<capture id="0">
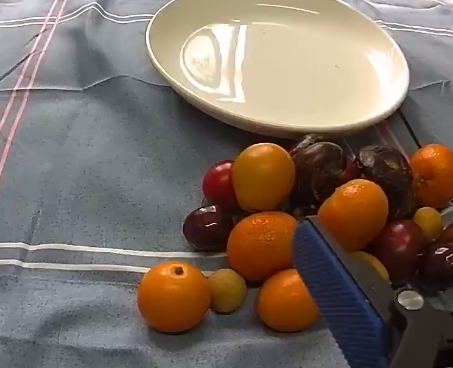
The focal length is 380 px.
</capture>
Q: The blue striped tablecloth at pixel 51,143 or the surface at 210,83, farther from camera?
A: surface at 210,83
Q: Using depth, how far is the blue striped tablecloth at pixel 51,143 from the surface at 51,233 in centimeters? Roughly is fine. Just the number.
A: 8
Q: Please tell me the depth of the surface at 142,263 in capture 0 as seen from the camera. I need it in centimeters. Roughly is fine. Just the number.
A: 22
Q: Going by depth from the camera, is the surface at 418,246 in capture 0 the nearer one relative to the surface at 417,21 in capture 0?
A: yep
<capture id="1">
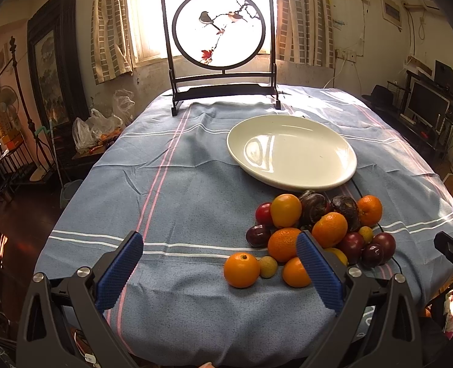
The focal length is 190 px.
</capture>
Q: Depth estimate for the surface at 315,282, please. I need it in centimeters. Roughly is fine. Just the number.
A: 8
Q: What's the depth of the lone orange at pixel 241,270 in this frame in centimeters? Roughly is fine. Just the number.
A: 17
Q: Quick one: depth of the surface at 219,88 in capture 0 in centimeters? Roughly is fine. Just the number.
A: 32
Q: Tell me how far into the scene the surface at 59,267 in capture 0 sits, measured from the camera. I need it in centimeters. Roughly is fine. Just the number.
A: 21
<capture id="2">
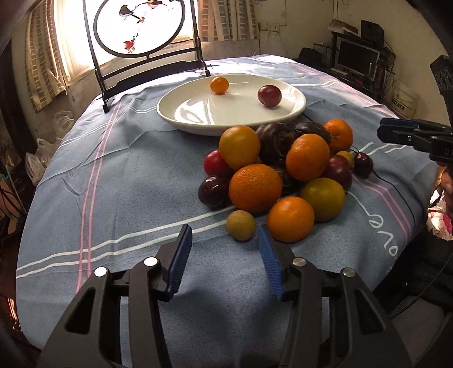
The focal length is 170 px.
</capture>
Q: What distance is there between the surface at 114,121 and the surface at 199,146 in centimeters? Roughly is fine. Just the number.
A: 26
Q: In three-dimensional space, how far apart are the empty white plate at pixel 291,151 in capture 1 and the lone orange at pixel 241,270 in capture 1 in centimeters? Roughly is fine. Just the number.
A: 27
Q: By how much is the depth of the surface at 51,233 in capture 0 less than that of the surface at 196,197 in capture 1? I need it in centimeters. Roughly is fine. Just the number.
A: 6
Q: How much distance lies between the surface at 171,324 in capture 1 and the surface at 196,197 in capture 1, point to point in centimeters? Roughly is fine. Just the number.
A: 19
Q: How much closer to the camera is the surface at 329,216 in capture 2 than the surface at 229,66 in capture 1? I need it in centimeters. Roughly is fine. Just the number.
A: 41
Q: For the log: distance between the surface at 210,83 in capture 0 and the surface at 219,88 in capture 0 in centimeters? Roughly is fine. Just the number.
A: 1
